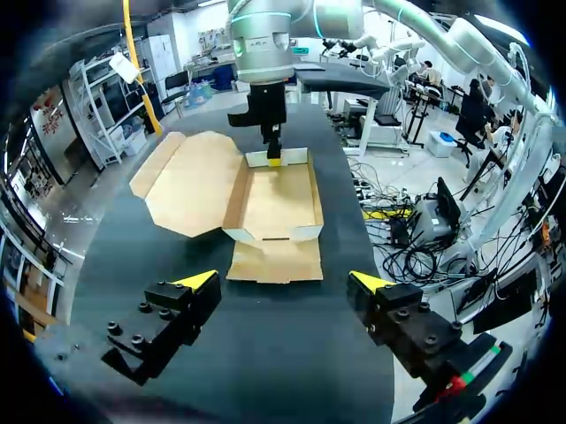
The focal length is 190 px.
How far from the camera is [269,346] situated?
0.20 meters

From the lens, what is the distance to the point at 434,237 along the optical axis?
2.602 ft

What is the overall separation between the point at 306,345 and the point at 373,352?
3.82 inches

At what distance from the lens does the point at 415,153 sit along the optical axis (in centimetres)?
176.1

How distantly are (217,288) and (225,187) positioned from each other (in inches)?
9.46

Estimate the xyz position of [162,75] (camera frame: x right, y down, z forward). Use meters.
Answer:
(-2.498, -2.701, 2.472)

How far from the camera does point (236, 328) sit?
8.36 inches

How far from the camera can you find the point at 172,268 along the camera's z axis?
0.27m

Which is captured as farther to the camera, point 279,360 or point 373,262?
point 373,262

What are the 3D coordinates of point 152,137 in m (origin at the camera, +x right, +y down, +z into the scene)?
(-2.205, -1.173, 2.392)

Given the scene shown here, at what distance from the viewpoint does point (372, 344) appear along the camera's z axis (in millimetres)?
184

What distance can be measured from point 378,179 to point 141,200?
1.63 metres

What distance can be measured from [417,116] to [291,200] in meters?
2.11

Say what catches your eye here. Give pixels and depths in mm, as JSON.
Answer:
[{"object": "box", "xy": [276, 202], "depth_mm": 349}]

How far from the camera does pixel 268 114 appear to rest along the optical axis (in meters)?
0.29

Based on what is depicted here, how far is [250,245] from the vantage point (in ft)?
0.97

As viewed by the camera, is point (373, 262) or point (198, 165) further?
point (198, 165)

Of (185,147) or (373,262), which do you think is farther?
(185,147)
